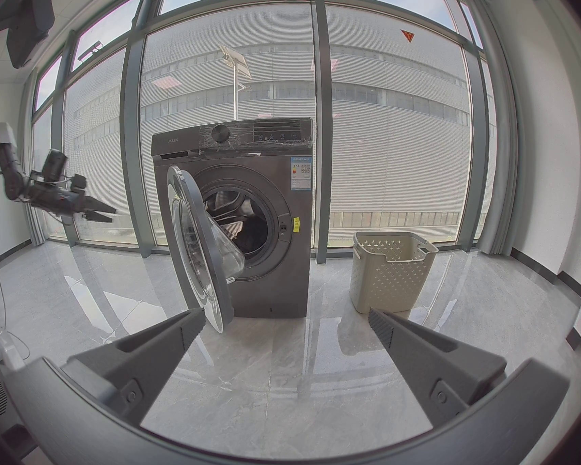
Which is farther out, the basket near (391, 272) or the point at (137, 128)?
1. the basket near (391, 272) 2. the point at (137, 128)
2
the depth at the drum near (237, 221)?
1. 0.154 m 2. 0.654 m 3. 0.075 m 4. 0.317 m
2
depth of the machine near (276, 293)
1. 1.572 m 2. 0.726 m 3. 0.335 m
2
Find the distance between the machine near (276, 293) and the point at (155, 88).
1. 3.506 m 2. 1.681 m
2
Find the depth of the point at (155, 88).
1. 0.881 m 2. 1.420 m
1
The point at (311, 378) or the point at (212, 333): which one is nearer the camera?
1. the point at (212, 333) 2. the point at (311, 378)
2
